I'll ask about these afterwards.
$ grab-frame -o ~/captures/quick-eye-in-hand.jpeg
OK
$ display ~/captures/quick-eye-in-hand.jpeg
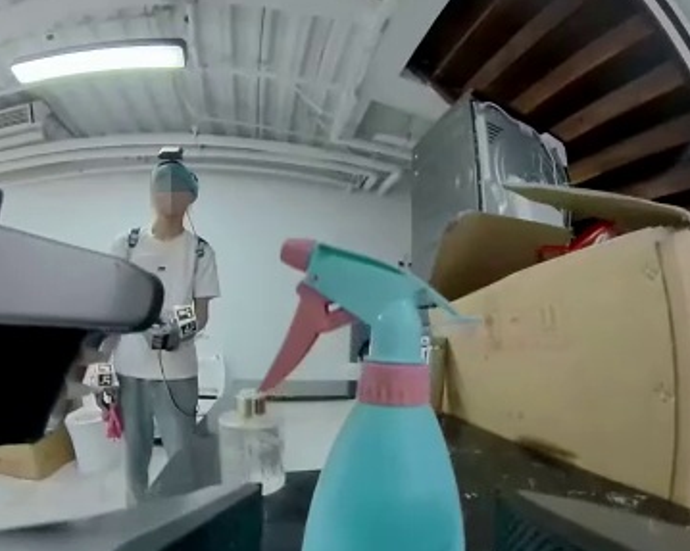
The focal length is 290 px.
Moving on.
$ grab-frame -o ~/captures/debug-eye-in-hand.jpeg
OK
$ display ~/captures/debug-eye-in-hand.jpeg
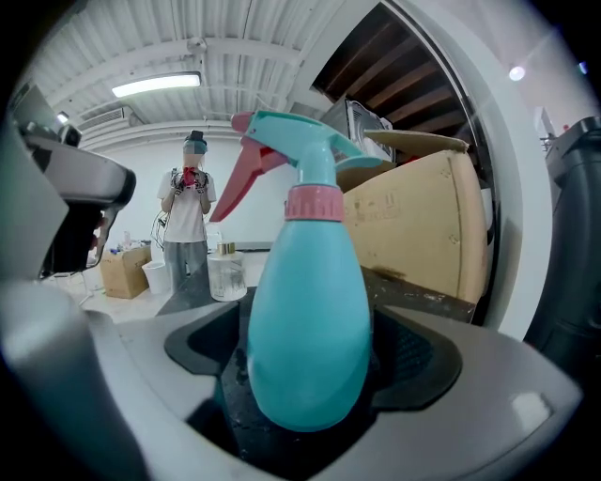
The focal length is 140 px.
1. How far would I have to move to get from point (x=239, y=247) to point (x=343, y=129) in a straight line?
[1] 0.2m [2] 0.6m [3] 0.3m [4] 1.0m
4
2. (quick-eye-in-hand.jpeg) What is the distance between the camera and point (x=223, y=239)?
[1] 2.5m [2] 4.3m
1
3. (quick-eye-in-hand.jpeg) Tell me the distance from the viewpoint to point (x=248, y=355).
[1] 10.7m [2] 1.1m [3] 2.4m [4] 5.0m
3
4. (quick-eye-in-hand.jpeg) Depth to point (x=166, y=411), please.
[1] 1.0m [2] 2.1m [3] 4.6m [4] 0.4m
1
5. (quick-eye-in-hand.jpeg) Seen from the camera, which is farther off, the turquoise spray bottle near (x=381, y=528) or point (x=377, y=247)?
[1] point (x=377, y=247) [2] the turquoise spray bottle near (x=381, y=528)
1
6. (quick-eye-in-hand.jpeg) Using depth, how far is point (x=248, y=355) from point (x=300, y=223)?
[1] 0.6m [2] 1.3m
2
